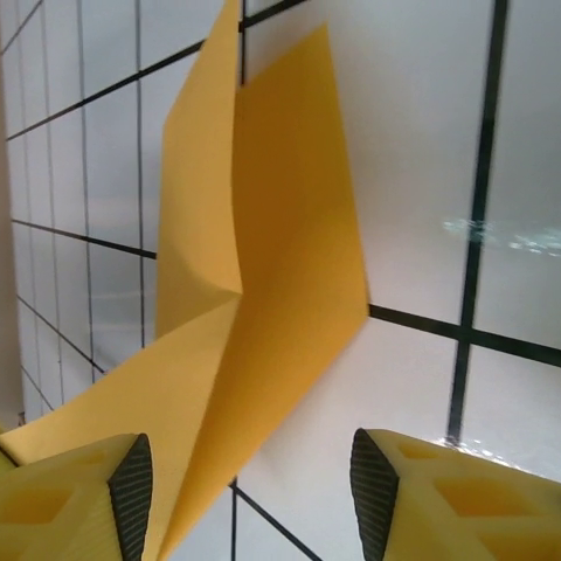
To get my fingers lined up with the paper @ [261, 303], which way and how far do I move sideways?

Right by 0.5 cm

Tell me the along-axis distance from the gripper's tips to the paper.

8.3 cm

